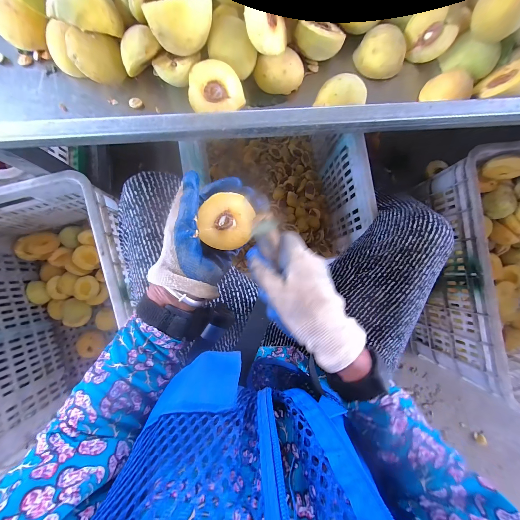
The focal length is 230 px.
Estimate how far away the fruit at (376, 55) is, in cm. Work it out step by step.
Opposite edges: (380, 23), (380, 80)
Actual size ≈ 7.8 cm
Size in pixels = 80 - 23 = 57 px
Depth = focal length · actual size / size in pixels = 230 · 7.8 / 57 = 31.5 cm
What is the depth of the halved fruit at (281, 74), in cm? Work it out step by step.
Opposite edges: (253, 72), (304, 72)
Actual size ≈ 6.8 cm
Size in pixels = 304 - 253 = 51 px
Depth = focal length · actual size / size in pixels = 230 · 6.8 / 51 = 30.7 cm
